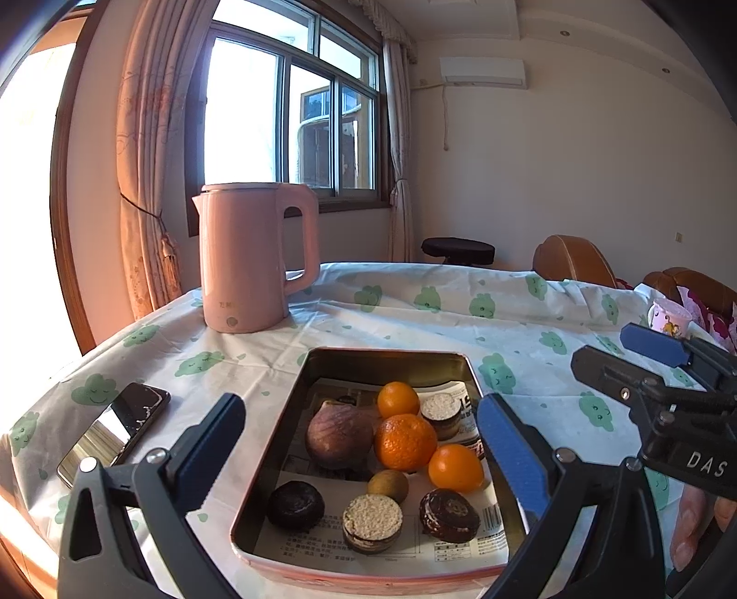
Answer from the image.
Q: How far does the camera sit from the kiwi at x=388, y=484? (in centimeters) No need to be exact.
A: It's 15 cm away.
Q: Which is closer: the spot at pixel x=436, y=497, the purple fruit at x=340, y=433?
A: the spot at pixel x=436, y=497
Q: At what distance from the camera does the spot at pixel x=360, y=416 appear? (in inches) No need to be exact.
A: Maybe 7 in.
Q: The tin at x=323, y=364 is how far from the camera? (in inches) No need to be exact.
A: About 11 in from the camera.
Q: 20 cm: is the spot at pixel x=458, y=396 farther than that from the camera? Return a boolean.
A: True
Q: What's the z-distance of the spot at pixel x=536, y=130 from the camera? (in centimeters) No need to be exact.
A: The depth is 168 cm.
